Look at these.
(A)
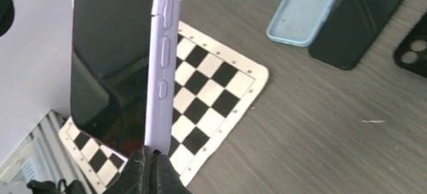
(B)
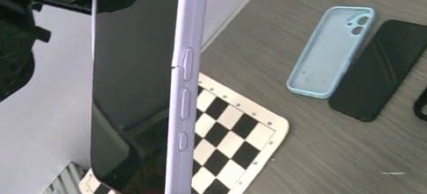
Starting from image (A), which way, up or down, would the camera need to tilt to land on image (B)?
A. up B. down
A.
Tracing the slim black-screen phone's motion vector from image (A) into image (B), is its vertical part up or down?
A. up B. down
B.
